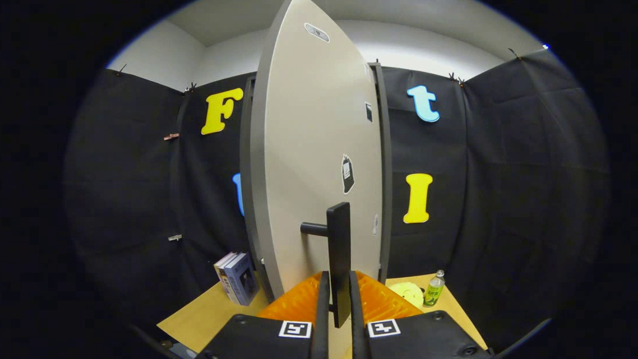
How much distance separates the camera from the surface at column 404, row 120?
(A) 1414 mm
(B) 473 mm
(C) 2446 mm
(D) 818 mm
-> (D)
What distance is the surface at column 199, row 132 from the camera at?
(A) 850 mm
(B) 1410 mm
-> (A)
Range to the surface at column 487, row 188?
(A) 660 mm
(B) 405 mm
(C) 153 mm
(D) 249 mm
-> (A)
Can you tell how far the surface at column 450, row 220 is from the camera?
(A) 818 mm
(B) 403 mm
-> (A)
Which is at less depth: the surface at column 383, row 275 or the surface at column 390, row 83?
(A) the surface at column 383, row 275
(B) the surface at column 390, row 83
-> (A)
